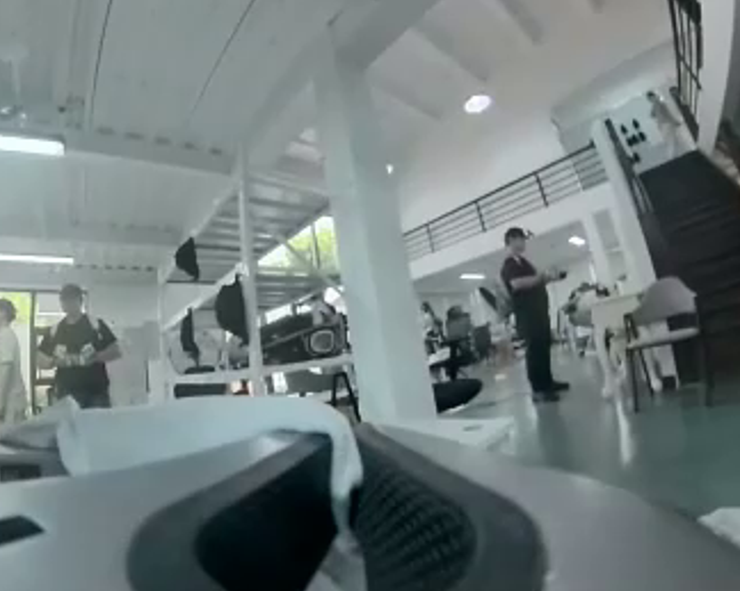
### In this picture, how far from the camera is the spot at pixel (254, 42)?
1.67 metres

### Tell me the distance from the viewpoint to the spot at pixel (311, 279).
1.70 metres

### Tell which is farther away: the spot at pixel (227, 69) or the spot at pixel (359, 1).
the spot at pixel (227, 69)

